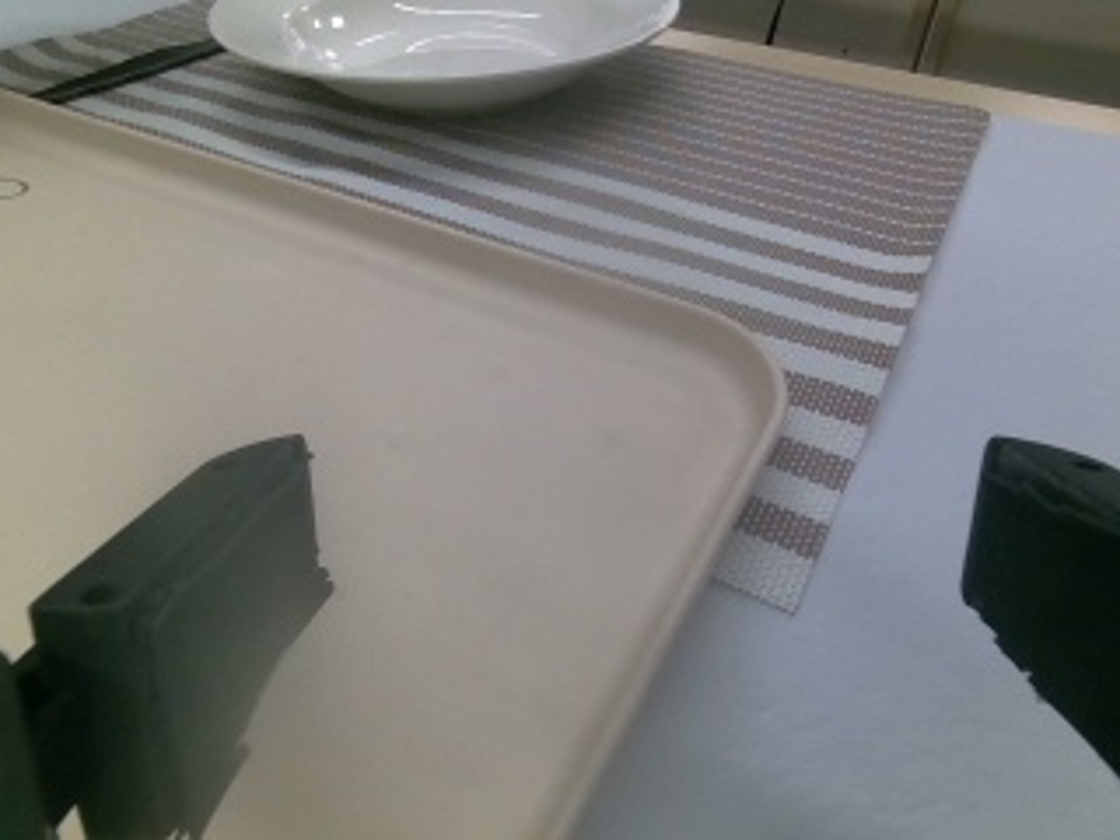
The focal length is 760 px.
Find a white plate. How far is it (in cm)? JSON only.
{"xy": [432, 43], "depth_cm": 38.8}
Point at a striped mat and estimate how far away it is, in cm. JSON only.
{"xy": [810, 194], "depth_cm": 27.9}
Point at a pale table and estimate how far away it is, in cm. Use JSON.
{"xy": [1090, 316], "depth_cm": 22.9}
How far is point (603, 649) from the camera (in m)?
0.15
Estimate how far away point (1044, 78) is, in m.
1.07
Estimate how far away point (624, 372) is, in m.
0.20
